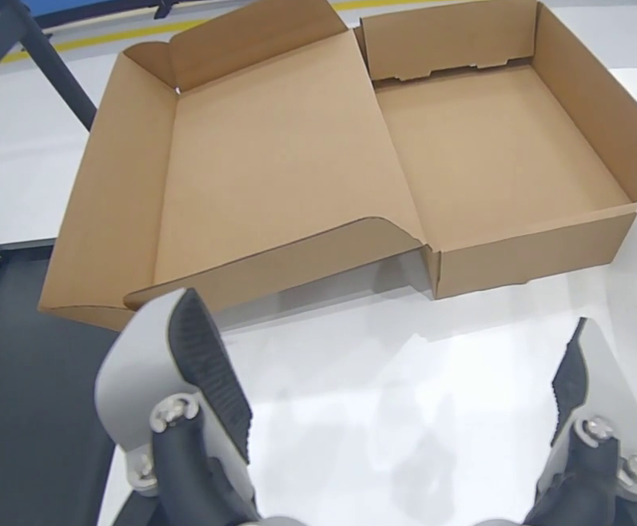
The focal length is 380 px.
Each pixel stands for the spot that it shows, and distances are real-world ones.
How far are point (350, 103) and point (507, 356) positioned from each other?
0.245 m

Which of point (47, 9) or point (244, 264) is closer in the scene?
point (244, 264)

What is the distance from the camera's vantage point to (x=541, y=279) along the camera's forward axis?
0.276 m

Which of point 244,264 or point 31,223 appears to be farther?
point 31,223

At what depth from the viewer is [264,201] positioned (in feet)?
1.010

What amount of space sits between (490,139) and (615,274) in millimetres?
184

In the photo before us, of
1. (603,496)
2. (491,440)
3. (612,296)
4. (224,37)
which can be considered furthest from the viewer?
(224,37)

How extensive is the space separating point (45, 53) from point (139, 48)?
93 mm

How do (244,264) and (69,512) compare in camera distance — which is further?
(69,512)

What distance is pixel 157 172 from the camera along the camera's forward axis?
35.4 centimetres

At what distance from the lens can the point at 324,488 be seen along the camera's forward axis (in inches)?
8.99

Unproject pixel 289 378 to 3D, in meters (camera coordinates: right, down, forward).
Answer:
(-0.021, 0.083, 0.273)

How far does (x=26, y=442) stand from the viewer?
1.014ft

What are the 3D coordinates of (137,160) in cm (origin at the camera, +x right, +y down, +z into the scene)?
(-14.9, -8.4, 34.2)

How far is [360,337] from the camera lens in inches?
10.99

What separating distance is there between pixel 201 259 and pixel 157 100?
194 millimetres

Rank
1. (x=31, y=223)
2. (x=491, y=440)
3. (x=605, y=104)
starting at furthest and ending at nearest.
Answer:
(x=31, y=223) → (x=605, y=104) → (x=491, y=440)

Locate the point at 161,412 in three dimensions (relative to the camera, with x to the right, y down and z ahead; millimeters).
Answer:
(-35, 33, 87)

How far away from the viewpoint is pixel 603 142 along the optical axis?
32.8cm

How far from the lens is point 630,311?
226 millimetres

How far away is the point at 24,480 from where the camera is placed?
0.290 m

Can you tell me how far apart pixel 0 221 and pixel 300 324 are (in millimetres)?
1162

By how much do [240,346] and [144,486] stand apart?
0.699ft
